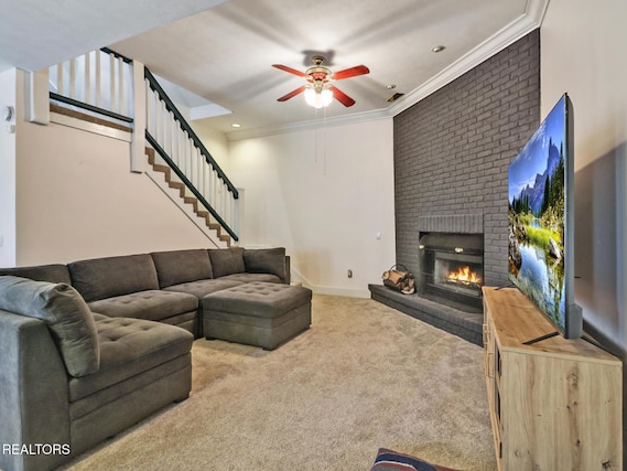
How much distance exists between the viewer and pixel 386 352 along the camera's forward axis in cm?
288

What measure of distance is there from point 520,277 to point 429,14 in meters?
2.17

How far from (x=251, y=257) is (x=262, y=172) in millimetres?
2020

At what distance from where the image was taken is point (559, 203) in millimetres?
1289

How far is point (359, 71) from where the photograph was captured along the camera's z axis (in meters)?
2.85

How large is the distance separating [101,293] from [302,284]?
316 centimetres

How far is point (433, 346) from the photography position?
3.01 m

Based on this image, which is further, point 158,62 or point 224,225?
point 224,225

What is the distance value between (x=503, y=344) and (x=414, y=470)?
581mm

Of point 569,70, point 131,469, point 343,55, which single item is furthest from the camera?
point 343,55

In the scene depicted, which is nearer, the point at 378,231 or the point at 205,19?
the point at 205,19

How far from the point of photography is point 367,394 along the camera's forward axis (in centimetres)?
217

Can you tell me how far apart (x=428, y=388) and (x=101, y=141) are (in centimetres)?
385

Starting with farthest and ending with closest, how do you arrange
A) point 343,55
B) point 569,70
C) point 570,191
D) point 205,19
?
point 343,55 → point 205,19 → point 569,70 → point 570,191

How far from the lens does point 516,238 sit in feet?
7.10

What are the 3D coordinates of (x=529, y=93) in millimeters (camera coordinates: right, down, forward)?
(1867, -1227, 2830)

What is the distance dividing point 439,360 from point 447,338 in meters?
0.60

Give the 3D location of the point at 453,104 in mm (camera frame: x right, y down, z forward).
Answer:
(1566, -1464, 3685)

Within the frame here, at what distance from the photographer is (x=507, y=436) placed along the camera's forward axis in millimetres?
1237

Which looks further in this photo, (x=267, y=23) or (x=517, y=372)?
(x=267, y=23)

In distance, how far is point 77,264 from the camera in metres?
3.02

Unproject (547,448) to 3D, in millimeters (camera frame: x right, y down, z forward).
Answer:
(865, 786, 1210)

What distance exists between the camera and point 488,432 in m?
1.75
